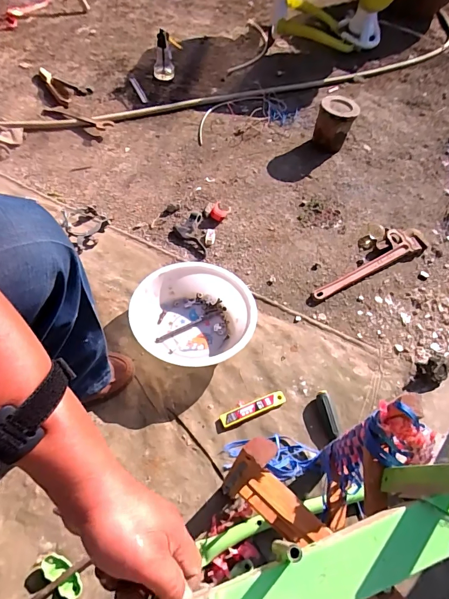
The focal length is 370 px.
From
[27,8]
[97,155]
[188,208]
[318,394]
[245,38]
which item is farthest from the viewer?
[27,8]

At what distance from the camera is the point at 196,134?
49.31 inches

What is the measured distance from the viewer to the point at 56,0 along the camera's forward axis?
6.319 feet

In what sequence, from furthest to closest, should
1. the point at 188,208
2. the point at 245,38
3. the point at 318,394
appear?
the point at 245,38
the point at 188,208
the point at 318,394

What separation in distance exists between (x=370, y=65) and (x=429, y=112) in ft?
0.983

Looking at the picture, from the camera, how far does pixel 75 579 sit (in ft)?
1.796

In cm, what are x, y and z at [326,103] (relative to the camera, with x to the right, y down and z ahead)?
(30.5, -58.8, 109.9)

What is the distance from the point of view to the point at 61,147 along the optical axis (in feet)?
3.905

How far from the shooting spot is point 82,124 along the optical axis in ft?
4.087

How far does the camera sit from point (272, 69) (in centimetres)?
142.0

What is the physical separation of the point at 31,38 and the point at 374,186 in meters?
1.612

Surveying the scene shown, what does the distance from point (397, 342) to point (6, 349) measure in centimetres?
80.1

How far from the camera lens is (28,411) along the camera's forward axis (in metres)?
0.257

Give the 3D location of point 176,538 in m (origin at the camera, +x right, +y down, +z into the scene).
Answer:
(-0.039, 0.193, 0.295)

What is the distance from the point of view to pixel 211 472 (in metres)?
0.648

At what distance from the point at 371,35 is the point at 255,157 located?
819 mm

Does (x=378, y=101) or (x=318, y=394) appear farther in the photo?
(x=378, y=101)

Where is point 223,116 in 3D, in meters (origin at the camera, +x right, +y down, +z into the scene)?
(-0.003, -0.639, 1.282)

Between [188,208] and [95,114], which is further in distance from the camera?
[95,114]

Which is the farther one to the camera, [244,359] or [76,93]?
[76,93]

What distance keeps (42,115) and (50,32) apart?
68.0cm

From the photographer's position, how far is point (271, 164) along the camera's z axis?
116.4 centimetres

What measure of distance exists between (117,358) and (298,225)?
60.8 cm
